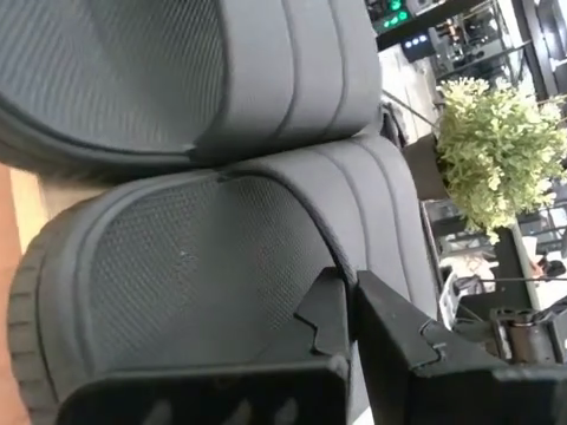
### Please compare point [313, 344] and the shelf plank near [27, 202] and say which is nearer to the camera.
The nearer one is point [313, 344].

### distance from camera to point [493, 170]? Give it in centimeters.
It's about 38.2 centimeters away.

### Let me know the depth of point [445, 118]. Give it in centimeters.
42.4 centimeters.

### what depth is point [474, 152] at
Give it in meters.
Somewhere near 0.385 meters.

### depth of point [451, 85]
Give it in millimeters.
Somewhere near 417 millimeters.

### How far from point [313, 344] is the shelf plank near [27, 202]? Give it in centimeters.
Roughly 12.4 centimeters.

